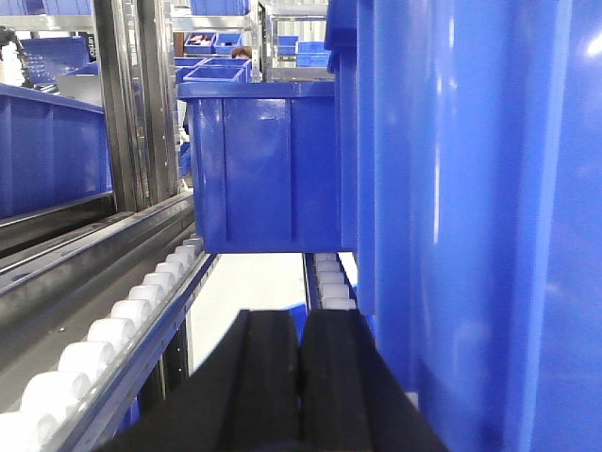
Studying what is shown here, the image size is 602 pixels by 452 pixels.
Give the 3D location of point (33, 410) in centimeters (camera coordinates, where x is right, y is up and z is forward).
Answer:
(-15.0, -10.3, 26.4)

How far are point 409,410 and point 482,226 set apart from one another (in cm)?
6.8

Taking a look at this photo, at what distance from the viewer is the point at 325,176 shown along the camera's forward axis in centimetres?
49.2

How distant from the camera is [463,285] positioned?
0.439ft

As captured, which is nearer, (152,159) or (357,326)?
(357,326)

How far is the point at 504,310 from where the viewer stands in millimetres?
129

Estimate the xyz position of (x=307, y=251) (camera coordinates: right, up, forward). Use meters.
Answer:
(0.007, -0.029, 0.533)

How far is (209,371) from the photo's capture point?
9.0 centimetres

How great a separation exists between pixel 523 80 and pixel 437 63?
0.022 meters

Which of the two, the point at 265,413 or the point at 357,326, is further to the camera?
the point at 357,326

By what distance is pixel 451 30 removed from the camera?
118mm

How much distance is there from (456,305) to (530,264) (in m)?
0.023

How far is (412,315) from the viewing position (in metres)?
0.161

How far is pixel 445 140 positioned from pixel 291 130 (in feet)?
1.189

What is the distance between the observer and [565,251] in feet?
0.429

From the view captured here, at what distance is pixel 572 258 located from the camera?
0.432 ft

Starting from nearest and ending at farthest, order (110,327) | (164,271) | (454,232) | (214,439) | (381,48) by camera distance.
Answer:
1. (214,439)
2. (454,232)
3. (381,48)
4. (110,327)
5. (164,271)

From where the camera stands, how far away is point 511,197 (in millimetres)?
126

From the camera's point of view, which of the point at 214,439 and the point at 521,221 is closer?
the point at 214,439

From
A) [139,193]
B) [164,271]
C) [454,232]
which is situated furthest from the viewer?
[139,193]

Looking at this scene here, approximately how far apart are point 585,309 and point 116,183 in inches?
31.12

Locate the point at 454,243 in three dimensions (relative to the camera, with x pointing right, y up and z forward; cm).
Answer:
(4.3, -0.5, 13.4)
